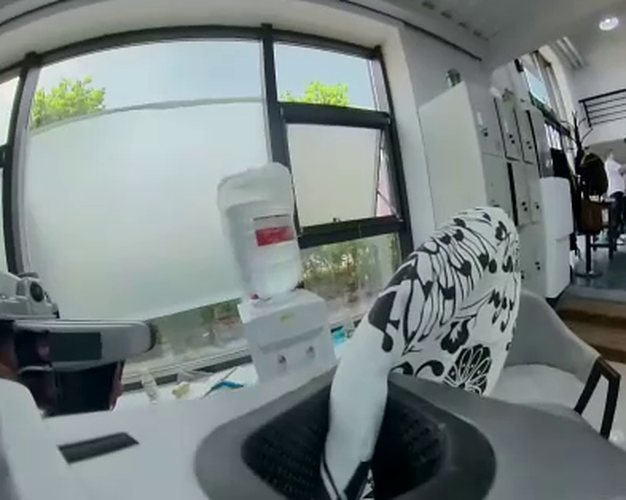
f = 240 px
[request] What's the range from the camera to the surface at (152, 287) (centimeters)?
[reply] Roughly 130 centimeters.
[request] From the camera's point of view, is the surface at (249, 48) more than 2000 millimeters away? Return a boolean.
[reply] false
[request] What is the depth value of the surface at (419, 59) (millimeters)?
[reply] Approximately 1430 millimeters.
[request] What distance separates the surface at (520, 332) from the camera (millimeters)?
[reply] Looks like 599 millimeters.
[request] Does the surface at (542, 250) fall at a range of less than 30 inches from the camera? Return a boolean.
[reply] false
